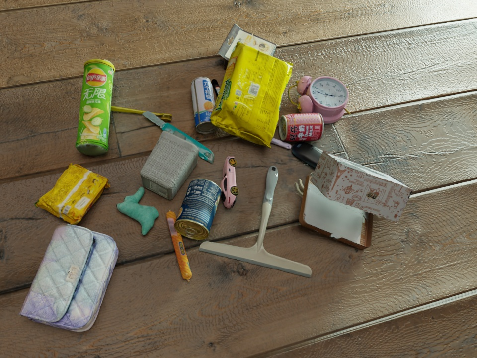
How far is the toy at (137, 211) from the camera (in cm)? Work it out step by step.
Edges: (127, 196), (152, 226)
Physical size ~ 8.6 cm
Size in the image = sqrt((152 - 127)**2 + (226 - 196)**2) = 39 px
Focal length ~ 460 px
Distance = focal length * physical size / size in the image = 460 * 8.6 / 39 = 101.4 cm
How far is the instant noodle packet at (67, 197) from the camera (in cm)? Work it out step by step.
Edges: (93, 171), (55, 216)
Physical size ~ 12.4 cm
Size in the image = sqrt((93 - 55)**2 + (216 - 171)**2) = 59 px
Distance = focal length * physical size / size in the image = 460 * 12.4 / 59 = 96.7 cm
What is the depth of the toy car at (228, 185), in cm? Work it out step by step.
Edges: (226, 157), (231, 208)
Physical size ~ 11.5 cm
Size in the image = sqrt((231 - 226)**2 + (208 - 157)**2) = 51 px
Distance = focal length * physical size / size in the image = 460 * 11.5 / 51 = 103.7 cm
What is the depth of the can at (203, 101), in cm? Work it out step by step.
Edges: (200, 76), (207, 134)
Physical size ~ 14.0 cm
Size in the image = sqrt((207 - 200)**2 + (134 - 76)**2) = 58 px
Distance = focal length * physical size / size in the image = 460 * 14.0 / 58 = 111.0 cm
